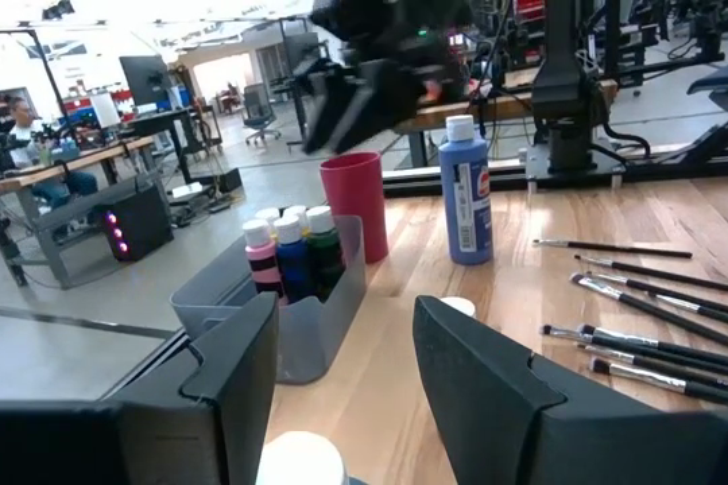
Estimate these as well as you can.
Prompt: A stop to keep the small pink bottle at 260,249 from being dragged toward the gripper should go on which side of the small pink bottle at 260,249, left or right, in the camera's view?
Response: Right.

Prompt: If the arm jogs its gripper a bit to the right in the camera image, does that move it toward or away from the small pink bottle at 260,249?
Response: Away from.

